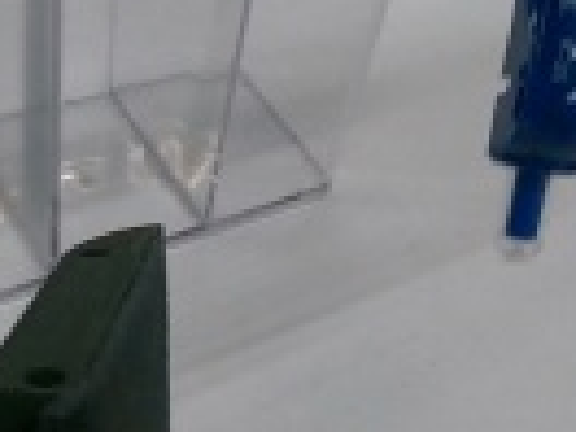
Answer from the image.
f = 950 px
<question>By what amount is the point at (416, 168) deeper than the point at (220, 128)?</question>
<answer>approximately 5.9 cm</answer>
<question>What's the distance from my viewpoint to the point at (211, 207)?</question>
<answer>approximately 24.1 cm</answer>
<question>How far from the camera would you say the point at (194, 368) is?</question>
<answer>approximately 21.8 cm</answer>
<question>Tell me how far into the scene the point at (530, 312) sits, measured from the camera.</question>
<answer>approximately 24.9 cm</answer>
<question>What's the range from the camera to the point at (368, 19)?</question>
<answer>approximately 22.3 cm</answer>
<question>How far is it from the point at (211, 207) over to the point at (530, 312)?</question>
<answer>approximately 8.8 cm</answer>
